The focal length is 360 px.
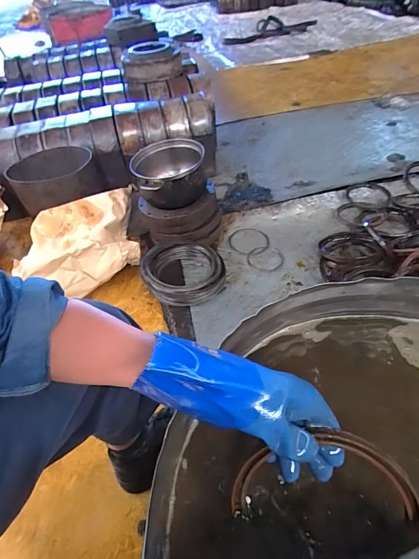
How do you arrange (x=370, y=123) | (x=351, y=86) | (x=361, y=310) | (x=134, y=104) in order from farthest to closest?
(x=351, y=86), (x=370, y=123), (x=134, y=104), (x=361, y=310)

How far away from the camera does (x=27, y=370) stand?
332 mm

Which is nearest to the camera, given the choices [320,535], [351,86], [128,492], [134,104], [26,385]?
[26,385]

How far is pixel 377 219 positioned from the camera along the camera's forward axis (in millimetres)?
1186

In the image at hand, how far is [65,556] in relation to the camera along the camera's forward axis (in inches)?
25.10

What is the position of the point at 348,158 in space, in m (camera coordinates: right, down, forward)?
(0.608, -0.529, 1.558)

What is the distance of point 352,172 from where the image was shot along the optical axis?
144.1cm

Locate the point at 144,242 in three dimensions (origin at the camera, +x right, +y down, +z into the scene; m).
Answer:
(-0.219, -0.126, 1.193)

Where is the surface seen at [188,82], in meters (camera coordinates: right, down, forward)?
(-0.098, -0.899, 1.622)

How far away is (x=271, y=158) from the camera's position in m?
1.520

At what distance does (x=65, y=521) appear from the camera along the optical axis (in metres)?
0.677

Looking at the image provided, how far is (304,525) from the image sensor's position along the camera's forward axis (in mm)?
393

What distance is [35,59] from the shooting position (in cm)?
226.6

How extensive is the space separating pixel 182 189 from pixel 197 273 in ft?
0.792

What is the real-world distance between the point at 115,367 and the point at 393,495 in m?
0.347

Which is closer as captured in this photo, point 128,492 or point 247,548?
point 247,548

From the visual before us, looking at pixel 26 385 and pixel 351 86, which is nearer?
pixel 26 385

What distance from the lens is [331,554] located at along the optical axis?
1.222 ft

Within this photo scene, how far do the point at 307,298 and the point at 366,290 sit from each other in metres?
0.090

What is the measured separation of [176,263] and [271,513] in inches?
29.72

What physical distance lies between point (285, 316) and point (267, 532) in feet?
0.903

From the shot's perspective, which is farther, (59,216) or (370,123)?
(370,123)

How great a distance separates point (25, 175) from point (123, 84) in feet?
2.345
